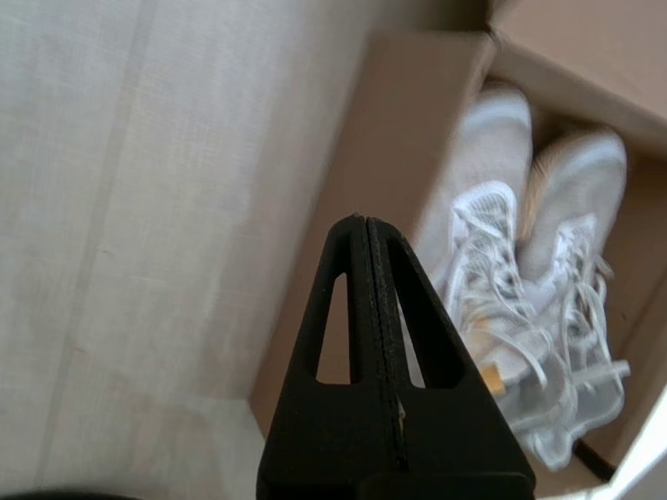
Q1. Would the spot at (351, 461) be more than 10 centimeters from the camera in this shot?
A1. No

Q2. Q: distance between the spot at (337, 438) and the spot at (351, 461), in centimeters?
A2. 0.4 centimeters

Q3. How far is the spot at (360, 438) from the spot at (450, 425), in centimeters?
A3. 1.4 centimeters

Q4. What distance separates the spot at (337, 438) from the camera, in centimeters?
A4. 7.5 centimeters

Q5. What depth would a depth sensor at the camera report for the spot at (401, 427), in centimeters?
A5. 7.7 centimeters

